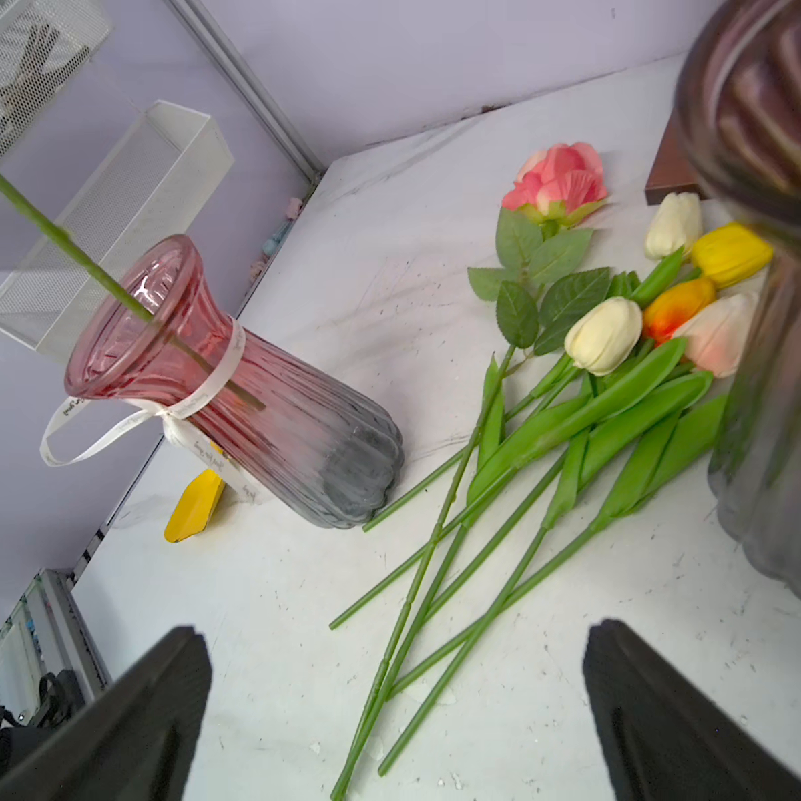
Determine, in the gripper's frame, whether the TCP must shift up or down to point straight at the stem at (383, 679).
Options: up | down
down
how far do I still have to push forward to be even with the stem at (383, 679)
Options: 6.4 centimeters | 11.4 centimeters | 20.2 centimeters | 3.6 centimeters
11.4 centimeters
